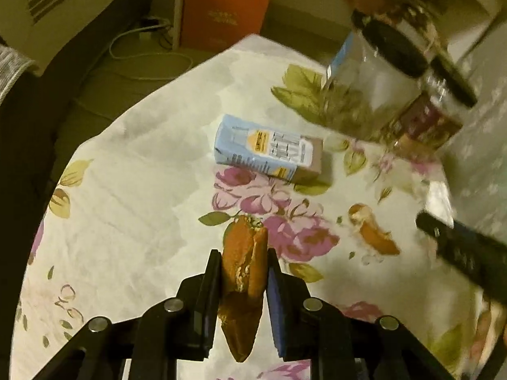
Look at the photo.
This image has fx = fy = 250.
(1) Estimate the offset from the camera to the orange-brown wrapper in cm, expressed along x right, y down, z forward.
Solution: (0.1, 3.3, 10.3)
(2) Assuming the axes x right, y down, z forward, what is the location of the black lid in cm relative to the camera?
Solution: (16.5, -16.1, 19.9)
